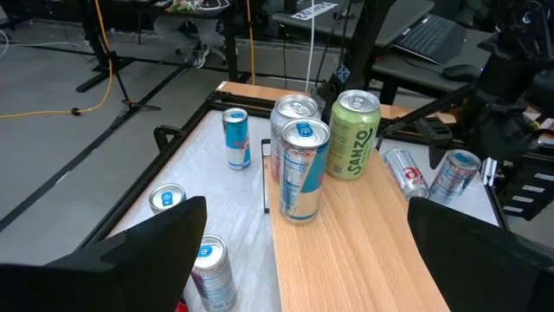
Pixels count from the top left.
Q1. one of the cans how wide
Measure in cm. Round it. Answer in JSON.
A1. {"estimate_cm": 5}

